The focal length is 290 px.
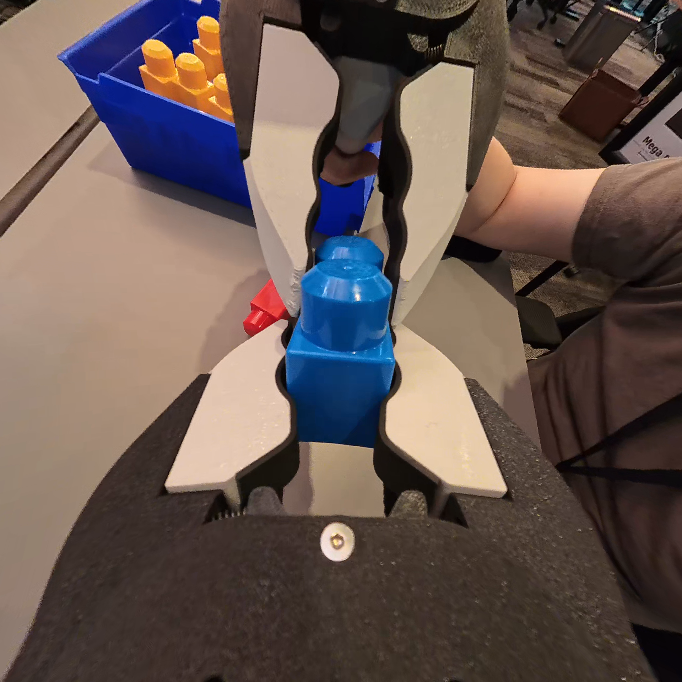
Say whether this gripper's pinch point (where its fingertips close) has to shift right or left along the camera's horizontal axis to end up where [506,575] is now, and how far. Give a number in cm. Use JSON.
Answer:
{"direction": "right", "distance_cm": 2.7}

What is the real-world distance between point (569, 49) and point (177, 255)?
4560 mm

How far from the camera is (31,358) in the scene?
0.784 feet

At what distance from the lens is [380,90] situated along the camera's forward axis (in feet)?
0.38

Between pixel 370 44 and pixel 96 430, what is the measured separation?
301 mm

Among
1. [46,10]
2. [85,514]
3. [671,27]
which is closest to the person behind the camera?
[85,514]

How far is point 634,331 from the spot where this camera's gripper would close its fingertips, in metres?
0.35

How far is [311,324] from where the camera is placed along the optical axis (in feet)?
0.28

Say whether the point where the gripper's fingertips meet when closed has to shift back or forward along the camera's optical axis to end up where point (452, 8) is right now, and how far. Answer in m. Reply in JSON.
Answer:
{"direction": "back", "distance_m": 0.052}

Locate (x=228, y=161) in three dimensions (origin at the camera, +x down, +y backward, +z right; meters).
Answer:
(-0.186, -0.296, -0.116)

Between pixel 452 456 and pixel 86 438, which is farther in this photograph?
pixel 86 438

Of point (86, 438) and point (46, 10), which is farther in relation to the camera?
point (46, 10)

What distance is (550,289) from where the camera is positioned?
151.8 centimetres

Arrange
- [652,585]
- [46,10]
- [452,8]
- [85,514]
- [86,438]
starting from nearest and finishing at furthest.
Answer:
[85,514] < [452,8] < [86,438] < [652,585] < [46,10]

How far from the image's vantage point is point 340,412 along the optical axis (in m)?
0.10

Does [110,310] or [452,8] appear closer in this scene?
[452,8]

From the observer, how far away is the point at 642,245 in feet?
0.92

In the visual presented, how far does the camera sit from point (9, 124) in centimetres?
32.6

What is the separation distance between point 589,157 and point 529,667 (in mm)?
3220

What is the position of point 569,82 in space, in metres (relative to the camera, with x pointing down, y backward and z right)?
(-2.470, -2.731, 2.185)

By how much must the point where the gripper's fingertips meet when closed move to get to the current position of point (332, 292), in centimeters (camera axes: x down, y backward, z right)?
(-0.5, 6.7, -0.2)

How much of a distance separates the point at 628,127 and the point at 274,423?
881mm

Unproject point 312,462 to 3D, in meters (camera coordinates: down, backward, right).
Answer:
(0.110, -0.258, -0.026)

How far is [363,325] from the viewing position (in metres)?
0.08

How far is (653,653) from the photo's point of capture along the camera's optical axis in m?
0.41

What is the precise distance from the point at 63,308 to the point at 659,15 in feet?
21.66

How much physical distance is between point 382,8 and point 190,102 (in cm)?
31.9
